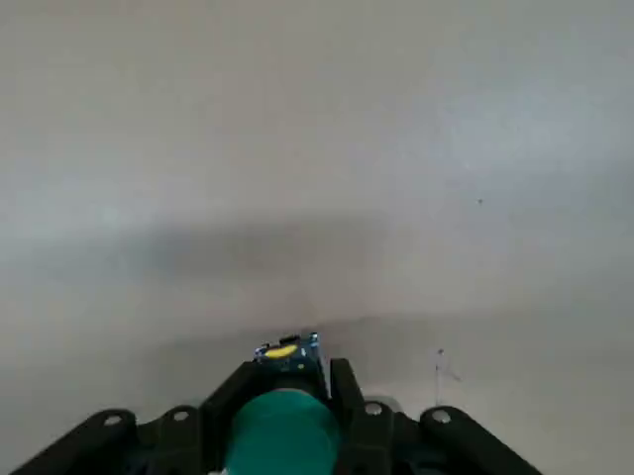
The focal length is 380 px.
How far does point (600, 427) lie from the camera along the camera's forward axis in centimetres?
20.9

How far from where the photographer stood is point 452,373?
0.211 meters

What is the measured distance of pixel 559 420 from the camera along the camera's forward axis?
21.0cm

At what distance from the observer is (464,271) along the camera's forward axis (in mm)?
206

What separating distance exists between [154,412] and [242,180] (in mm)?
146

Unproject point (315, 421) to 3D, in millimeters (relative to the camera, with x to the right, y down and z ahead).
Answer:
(-1, 56, 117)

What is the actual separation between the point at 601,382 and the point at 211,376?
21.6 centimetres

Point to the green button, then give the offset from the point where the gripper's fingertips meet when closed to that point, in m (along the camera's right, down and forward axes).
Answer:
[283,436], offset (-0.002, 0.005, -0.040)

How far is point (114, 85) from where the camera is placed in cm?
20.9

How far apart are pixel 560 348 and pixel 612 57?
6.00 inches

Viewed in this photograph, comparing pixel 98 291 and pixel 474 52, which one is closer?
pixel 474 52

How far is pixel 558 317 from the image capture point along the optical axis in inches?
8.07

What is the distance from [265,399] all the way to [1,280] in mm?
198

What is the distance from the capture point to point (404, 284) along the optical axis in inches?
8.21

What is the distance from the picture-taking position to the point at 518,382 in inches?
8.24

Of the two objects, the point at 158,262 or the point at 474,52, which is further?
the point at 158,262

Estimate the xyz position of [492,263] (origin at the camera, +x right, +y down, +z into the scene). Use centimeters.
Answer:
(9.3, 1.3, 20.5)
